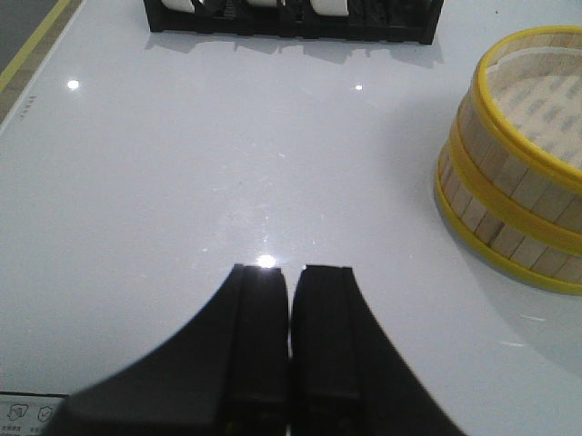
[INFO] depth reading for the spot at (417, 268) (millimetres): 403
[INFO] the spot at (540, 320) camera distance (millimetres): 374
[INFO] farther from viewpoint the spot at (295, 314) vs the spot at (372, 384): spot at (295, 314)
[INFO] sensor-to-spot at (71, 151) distance (millimetres): 486
[INFO] the spot at (161, 114) depth (millimetres): 529
[INFO] lens-to-spot at (396, 250) distance (millimetres): 415
[INFO] estimated 3D distance, the spot at (540, 320) to the spot at (161, 114) (millimetres): 441
